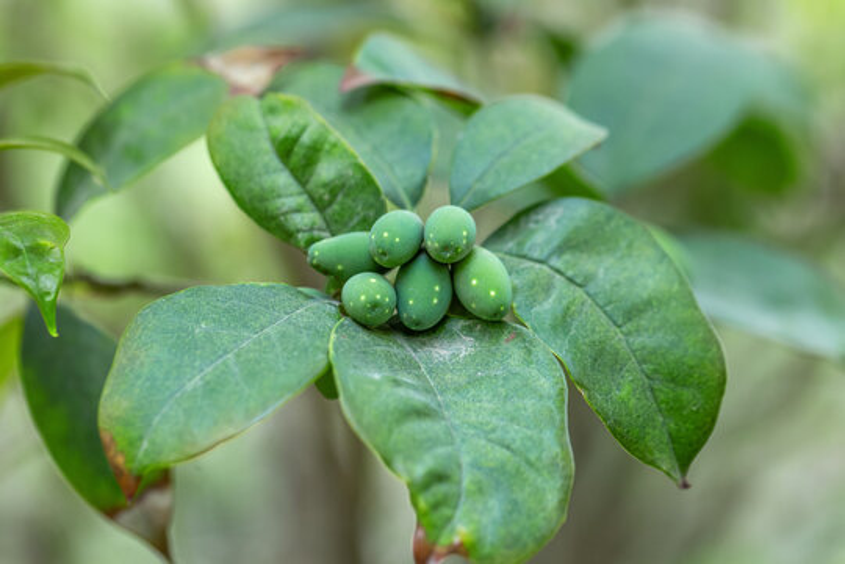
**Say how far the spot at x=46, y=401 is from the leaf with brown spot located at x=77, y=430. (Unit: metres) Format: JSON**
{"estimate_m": 0.011}

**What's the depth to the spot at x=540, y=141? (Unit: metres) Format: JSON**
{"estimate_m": 0.260}

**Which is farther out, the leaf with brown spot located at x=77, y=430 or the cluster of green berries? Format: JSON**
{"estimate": "leaf with brown spot"}

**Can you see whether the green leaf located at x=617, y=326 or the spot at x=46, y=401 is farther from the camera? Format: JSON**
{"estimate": "spot at x=46, y=401"}

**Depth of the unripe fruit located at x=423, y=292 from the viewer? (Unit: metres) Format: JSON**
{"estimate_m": 0.230}

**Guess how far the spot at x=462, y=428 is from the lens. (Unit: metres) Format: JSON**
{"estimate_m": 0.211}

